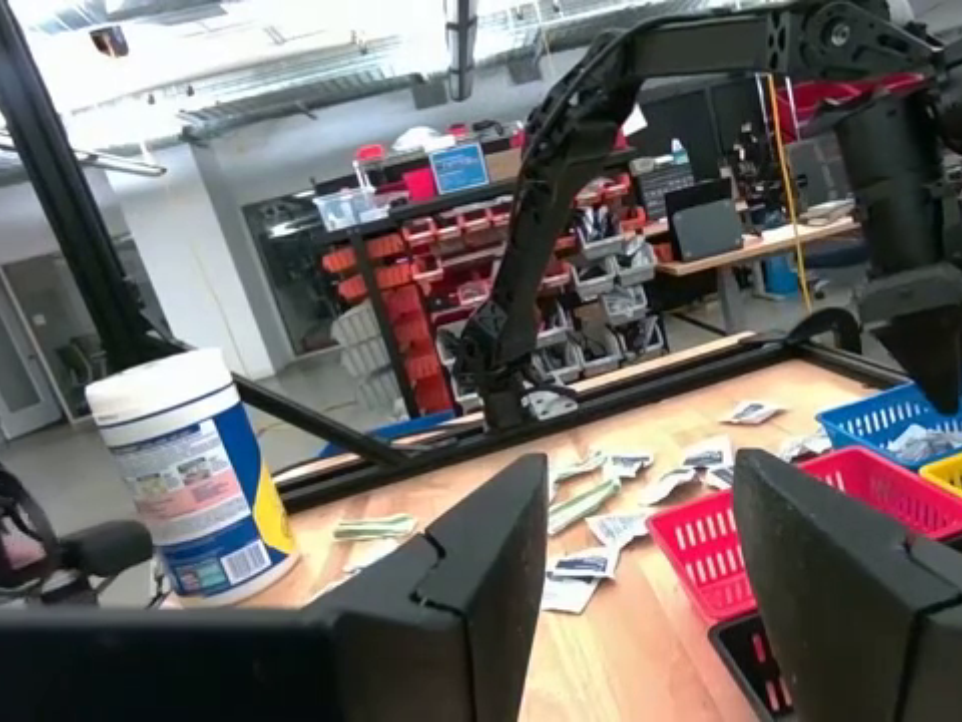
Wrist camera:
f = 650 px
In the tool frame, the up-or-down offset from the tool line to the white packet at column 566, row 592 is 25cm down.
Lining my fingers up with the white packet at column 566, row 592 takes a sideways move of 2cm left.
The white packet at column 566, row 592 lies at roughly 44cm from the camera.
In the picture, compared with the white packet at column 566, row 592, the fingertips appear higher.
